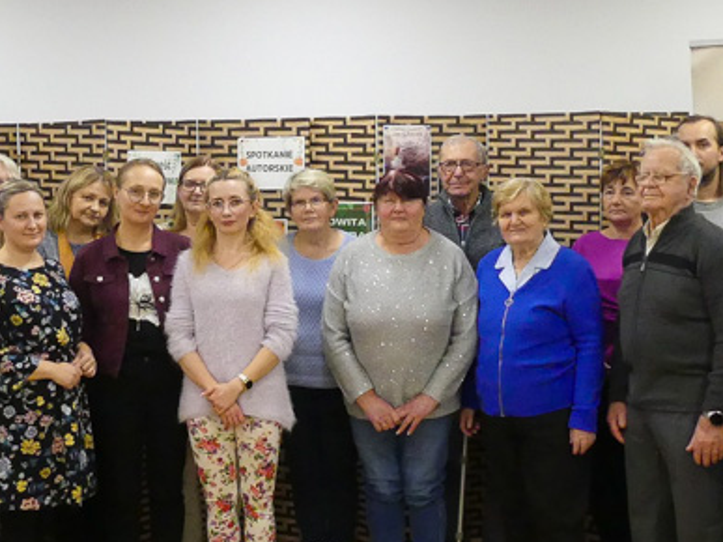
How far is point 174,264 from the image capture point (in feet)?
13.9

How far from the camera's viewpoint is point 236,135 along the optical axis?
222 inches

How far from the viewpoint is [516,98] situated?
20.2ft

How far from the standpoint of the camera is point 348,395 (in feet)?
14.1

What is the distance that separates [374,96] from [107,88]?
1.34 meters

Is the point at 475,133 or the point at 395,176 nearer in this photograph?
the point at 395,176

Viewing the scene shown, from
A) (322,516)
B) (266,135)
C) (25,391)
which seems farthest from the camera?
(266,135)

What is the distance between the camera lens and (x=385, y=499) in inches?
174

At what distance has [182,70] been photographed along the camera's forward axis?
6.16 metres

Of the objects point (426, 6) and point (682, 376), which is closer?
point (682, 376)

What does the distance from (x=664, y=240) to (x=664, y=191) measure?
0.15 meters

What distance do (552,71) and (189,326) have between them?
2799 millimetres

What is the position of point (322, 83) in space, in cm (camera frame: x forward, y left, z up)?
(618, 20, 94)

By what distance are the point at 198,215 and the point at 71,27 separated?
213 cm

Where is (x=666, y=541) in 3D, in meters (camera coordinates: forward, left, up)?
(4.13, -0.99, -0.88)

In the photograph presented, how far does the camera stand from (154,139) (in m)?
5.66

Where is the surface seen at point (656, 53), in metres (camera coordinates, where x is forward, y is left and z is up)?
(6.17, -1.43, 1.06)

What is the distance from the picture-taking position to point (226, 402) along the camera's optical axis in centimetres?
401

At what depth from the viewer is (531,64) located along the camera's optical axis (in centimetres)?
616

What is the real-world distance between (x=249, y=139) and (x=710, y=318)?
2.46 m

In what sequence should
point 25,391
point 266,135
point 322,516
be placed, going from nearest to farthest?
point 25,391 → point 322,516 → point 266,135

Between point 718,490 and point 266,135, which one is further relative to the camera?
point 266,135

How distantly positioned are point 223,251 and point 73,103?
7.77 ft
